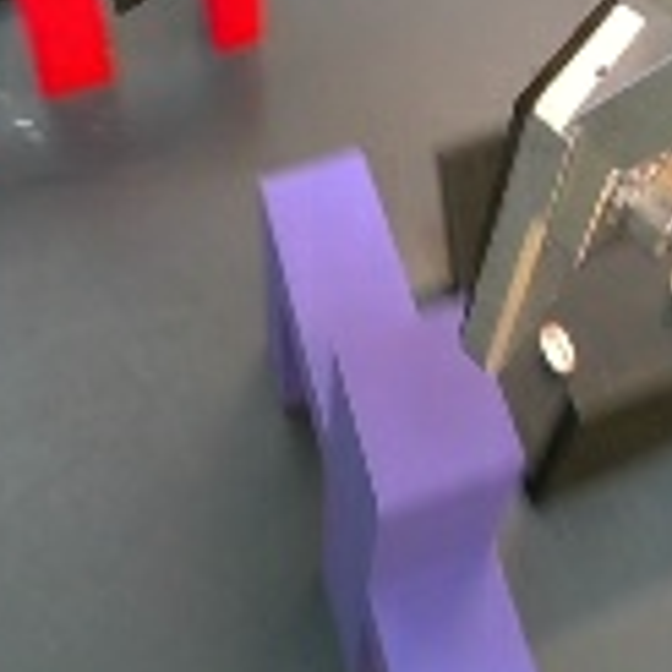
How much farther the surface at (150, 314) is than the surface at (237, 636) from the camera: 4.2 cm.
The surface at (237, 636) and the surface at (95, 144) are 15.7 cm apart.
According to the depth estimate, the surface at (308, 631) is 25.8 cm from the camera.
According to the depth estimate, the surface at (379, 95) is 34.5 cm from the camera.
